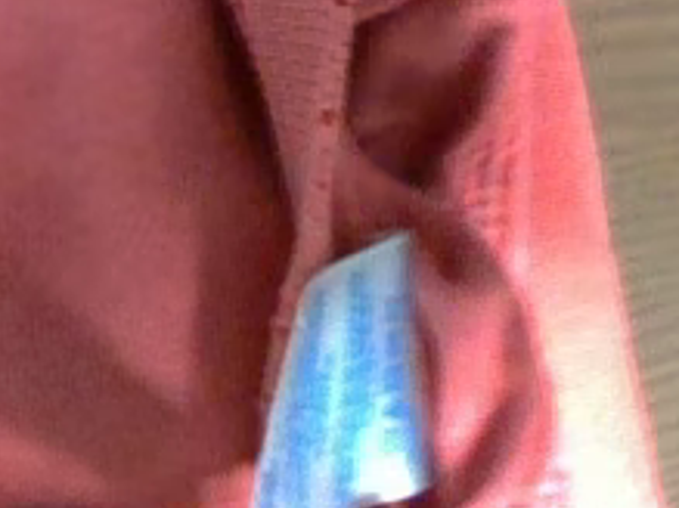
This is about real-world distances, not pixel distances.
Can you estimate how far the spot at 615,484 is from the spot at 44,147?
Answer: 116 millimeters
Range to the spot at 69,382?
Answer: 156 millimeters
From where this photo was taken, how far away is the spot at 624,91?
Answer: 186 millimeters
Is the spot at 599,66 more distant from the camera than 100 millimeters?
Answer: yes
Please report the distance between the lens and the spot at 615,484.
Answer: 189 millimeters
I want to know how far the spot at 178,10 is from the camera.
Answer: 153 millimeters
